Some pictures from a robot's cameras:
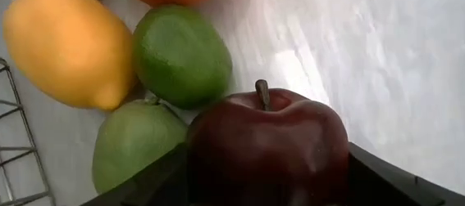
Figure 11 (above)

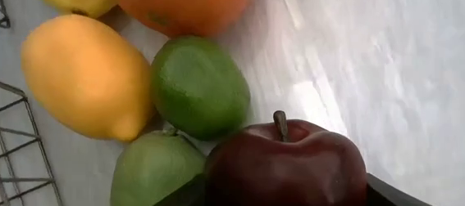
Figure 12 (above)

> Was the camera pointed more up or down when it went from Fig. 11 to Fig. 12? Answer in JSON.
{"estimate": "up"}
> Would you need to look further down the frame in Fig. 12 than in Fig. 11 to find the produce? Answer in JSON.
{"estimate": "yes"}
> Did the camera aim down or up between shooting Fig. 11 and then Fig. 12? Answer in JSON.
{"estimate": "up"}
